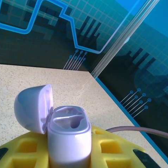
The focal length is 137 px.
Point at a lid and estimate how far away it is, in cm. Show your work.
Position in the image: (33, 106)
Opposite edges: (33, 86), (33, 131)
Span in the image = 131 - 86 = 45 px
Actual span ≈ 2.1 cm
Distance = focal length * actual span / span in the image = 137 * 2.1 / 45 = 6.4 cm
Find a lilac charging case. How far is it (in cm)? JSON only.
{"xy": [69, 134], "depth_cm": 5.4}
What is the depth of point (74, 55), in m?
0.725
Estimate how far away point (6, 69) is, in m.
0.527
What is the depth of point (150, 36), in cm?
70.6
